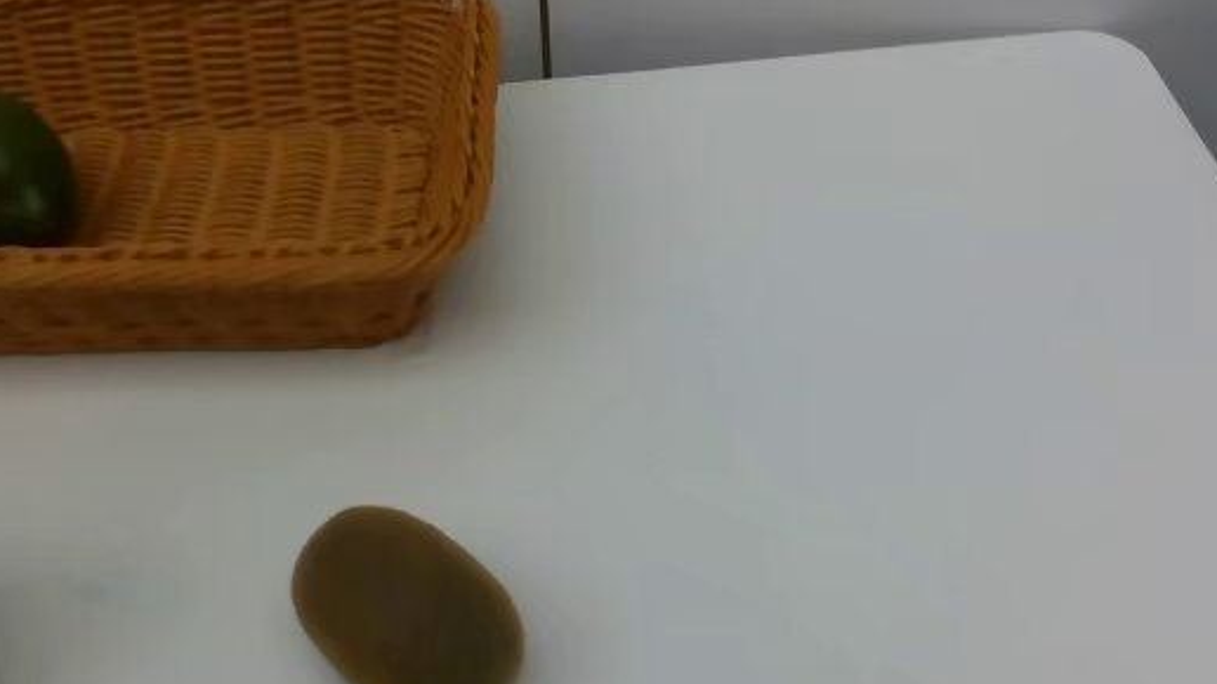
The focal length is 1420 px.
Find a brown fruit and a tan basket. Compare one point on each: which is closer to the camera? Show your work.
Brown fruit: at (397, 602), depth ≈ 42.8 cm
Tan basket: at (281, 142), depth ≈ 66.6 cm
Comparison: 42.8 < 66.6
Answer: brown fruit
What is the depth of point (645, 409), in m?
0.534
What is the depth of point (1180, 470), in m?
0.494
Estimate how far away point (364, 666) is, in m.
0.424
